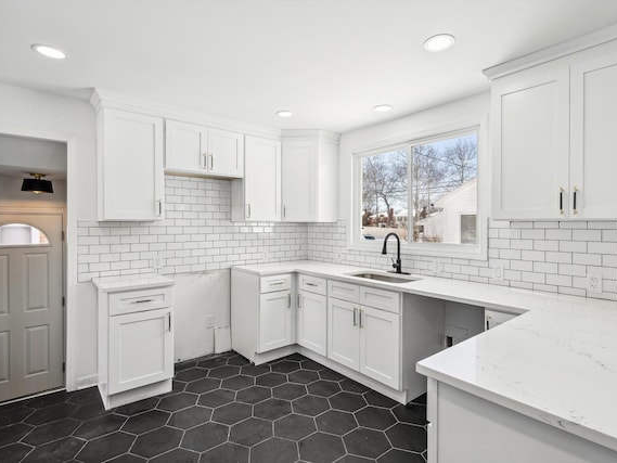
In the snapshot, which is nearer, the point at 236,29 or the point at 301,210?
the point at 236,29

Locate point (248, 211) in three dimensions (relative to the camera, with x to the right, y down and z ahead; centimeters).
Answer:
(-63, -21, 373)

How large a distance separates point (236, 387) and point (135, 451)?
0.94 meters

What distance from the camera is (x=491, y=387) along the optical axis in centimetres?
100

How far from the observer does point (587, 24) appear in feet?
5.79

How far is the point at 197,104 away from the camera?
3.14 metres

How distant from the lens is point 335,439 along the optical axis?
2236mm

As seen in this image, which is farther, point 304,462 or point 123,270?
point 123,270

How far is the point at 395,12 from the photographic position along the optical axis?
1.73m

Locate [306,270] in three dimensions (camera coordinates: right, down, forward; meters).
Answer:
(-0.02, 0.40, 3.51)

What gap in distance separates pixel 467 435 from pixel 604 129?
1797mm

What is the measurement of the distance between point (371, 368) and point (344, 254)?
1.45 m

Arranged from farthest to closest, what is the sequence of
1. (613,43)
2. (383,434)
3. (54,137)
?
(54,137) > (383,434) > (613,43)

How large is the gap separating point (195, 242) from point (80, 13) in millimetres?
2250

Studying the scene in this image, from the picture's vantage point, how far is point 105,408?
2.72 m

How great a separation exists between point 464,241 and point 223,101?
243 cm

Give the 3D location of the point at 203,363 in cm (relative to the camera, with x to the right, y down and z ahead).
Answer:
(-105, 133, 353)

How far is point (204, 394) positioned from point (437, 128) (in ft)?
9.97

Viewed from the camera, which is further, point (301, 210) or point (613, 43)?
point (301, 210)

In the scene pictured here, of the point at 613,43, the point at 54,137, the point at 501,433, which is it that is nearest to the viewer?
the point at 501,433

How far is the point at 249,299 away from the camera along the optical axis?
11.7 feet

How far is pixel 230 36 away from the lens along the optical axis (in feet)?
6.54

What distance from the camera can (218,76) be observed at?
2543mm
